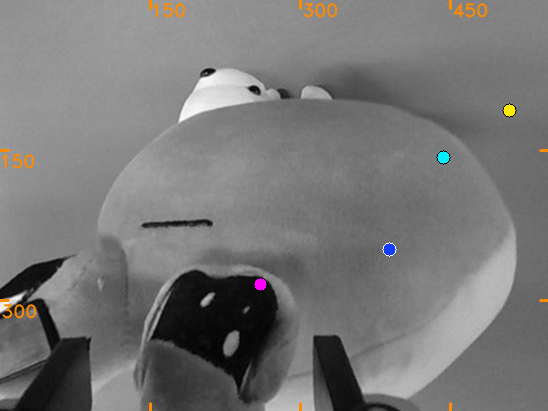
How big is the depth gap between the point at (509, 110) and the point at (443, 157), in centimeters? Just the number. 25
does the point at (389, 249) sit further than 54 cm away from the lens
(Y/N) N.
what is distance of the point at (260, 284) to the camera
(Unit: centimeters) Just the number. 18
